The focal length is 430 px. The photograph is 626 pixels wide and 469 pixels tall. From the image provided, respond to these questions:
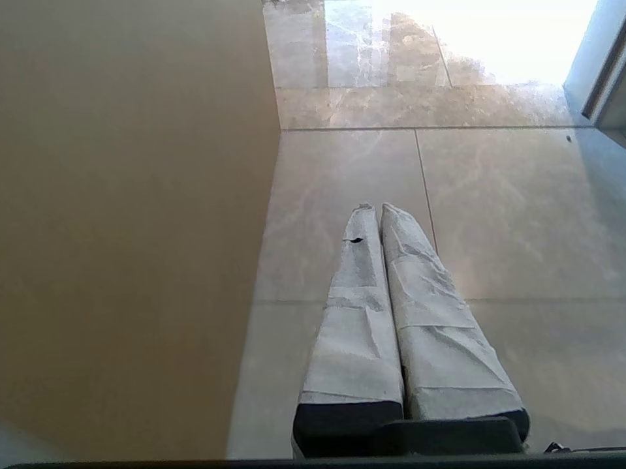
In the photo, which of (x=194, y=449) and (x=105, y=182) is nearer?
(x=105, y=182)

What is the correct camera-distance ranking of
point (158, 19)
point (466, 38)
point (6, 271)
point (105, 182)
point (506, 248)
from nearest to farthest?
point (6, 271) → point (105, 182) → point (158, 19) → point (506, 248) → point (466, 38)

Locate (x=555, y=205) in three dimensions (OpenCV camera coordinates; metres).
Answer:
(0.587, -0.071, 0.990)

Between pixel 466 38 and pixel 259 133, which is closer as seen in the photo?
pixel 259 133

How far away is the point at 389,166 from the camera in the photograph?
3.717 feet

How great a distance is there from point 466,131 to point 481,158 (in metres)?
0.13

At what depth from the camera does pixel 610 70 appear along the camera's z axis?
1100mm

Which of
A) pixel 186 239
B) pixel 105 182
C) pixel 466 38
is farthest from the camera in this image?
pixel 466 38

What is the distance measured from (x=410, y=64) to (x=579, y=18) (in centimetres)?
83.6

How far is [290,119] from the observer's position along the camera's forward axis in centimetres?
131.8

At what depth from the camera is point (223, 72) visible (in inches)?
27.72

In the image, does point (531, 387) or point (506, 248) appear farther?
point (506, 248)

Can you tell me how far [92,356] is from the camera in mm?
339

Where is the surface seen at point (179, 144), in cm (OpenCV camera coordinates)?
(-15.6, -10.6, 51.9)

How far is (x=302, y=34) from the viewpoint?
1752 mm

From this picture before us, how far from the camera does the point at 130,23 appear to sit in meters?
0.41

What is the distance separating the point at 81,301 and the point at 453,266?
0.74 metres

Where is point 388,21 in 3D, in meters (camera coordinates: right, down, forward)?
(0.319, -0.898, 1.791)

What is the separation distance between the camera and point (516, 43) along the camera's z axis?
1589 millimetres

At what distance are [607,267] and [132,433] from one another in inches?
36.01

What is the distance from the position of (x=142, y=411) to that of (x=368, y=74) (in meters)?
1.34

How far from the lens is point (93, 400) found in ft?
1.11

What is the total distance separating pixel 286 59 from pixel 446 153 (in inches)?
30.38
